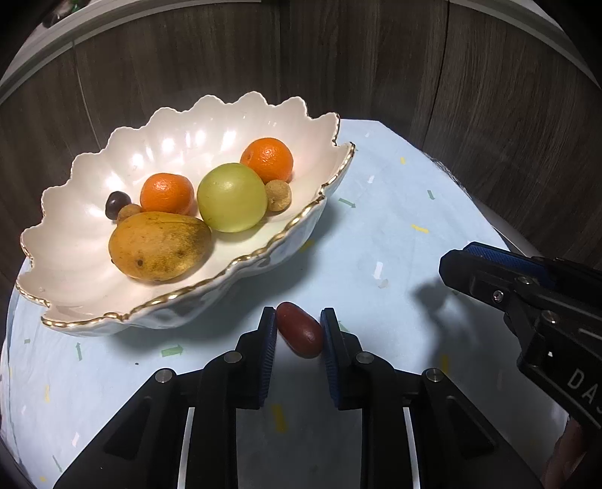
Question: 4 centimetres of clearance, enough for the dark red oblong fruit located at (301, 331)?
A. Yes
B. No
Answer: A. Yes

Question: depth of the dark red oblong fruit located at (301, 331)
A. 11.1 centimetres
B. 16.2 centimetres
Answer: A. 11.1 centimetres

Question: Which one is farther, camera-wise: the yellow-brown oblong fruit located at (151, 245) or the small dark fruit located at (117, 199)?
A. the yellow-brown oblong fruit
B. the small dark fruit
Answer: B. the small dark fruit

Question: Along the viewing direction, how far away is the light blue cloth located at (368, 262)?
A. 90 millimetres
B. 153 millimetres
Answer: B. 153 millimetres

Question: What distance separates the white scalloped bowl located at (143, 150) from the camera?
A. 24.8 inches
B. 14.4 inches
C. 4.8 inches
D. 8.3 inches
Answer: D. 8.3 inches

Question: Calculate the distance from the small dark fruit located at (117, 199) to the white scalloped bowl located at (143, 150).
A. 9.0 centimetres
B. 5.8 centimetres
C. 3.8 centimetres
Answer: A. 9.0 centimetres

